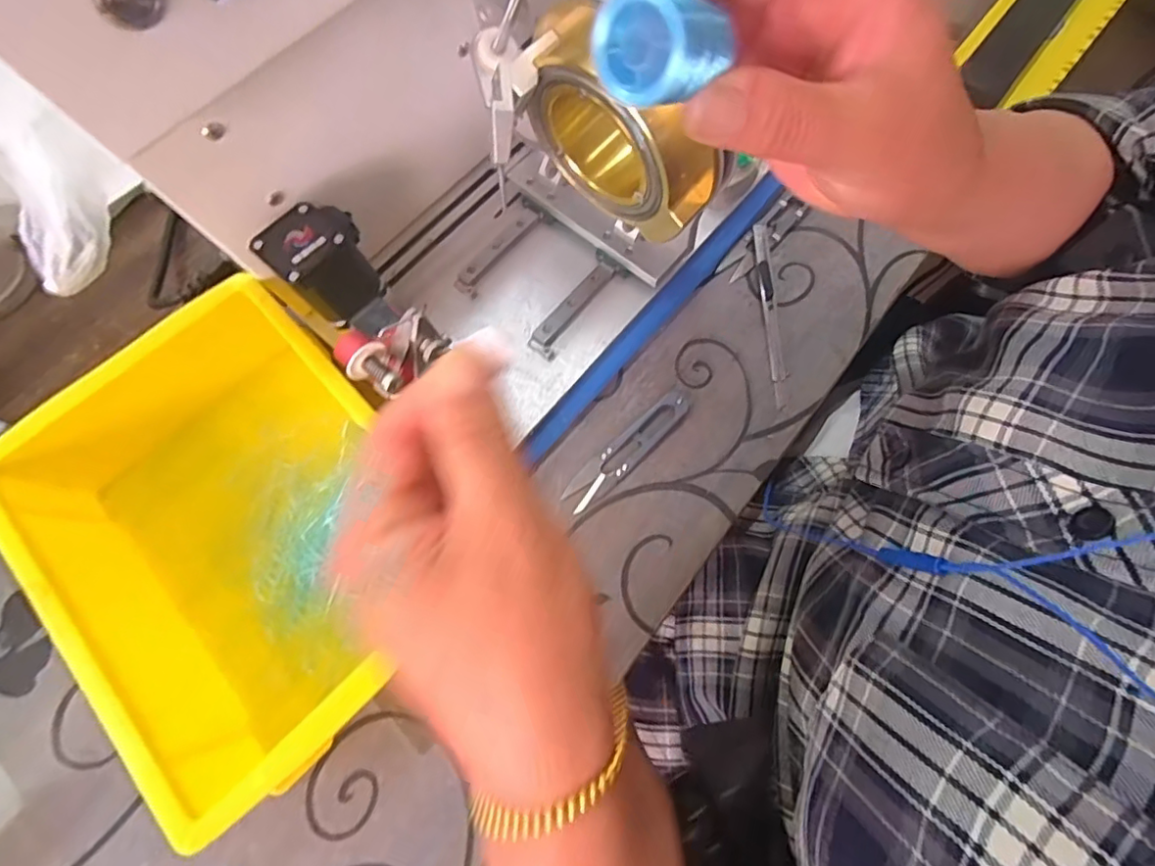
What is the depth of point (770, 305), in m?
0.42
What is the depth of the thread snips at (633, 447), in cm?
38.9
